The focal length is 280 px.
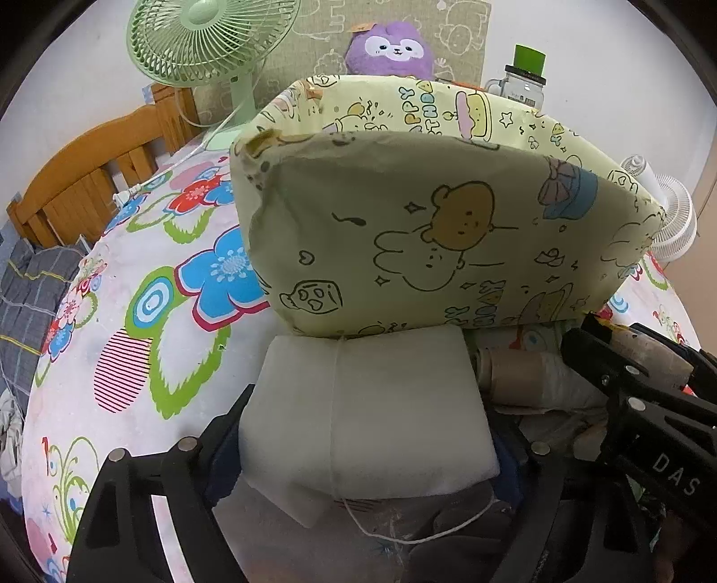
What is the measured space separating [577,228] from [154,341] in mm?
218

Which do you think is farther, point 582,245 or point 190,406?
point 190,406

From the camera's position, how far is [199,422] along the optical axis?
109mm

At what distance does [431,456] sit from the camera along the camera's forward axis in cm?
7.3

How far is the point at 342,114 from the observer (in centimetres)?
16.0

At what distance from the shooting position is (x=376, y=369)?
10.1 cm

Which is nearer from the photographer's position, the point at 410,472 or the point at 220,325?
the point at 410,472

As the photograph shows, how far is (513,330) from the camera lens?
0.141m

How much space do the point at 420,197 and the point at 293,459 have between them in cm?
8.3

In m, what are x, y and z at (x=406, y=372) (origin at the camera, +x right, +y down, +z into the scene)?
(0.016, 0.021, 0.098)

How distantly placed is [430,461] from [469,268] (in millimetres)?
64

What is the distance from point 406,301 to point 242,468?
0.283ft

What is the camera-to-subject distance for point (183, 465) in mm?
58

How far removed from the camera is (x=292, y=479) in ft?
0.240

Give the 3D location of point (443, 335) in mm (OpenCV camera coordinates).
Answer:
(35, 9, 114)

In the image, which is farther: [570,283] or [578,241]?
[570,283]

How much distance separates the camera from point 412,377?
0.315 feet

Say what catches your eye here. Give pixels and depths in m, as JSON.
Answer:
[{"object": "white soft pack", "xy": [368, 403], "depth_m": 0.088}, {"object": "pale yellow cartoon-print box", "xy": [448, 233], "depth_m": 0.074}]
